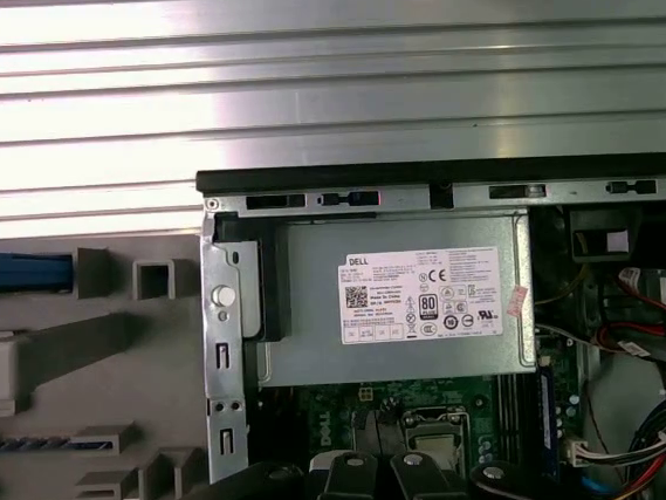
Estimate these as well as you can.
which of point (354, 444) and point (227, 374) does the camera see from farther away
1: point (227, 374)
2: point (354, 444)
Answer: 2
I want to know how far point (377, 46) is from the camera.
1: 57.1 cm
2: 85.1 cm
3: 126.9 cm
4: 38.3 cm
Answer: 4
camera to point (453, 150) distance pls
1: 17.9 cm
2: 38.1 cm
Answer: 2
Point (280, 246) is how far from the camera?
1: 21.8 cm
2: 12.5 cm
3: 4.1 cm
4: 7.2 cm
Answer: 1
Depth reading at point (207, 87)?
1: 78.2 cm
2: 18.8 cm
3: 38.3 cm
4: 9.2 cm
Answer: 3
What's the camera's distance to point (569, 136)?
1: 21.7 cm
2: 12.4 cm
3: 38.0 cm
Answer: 3
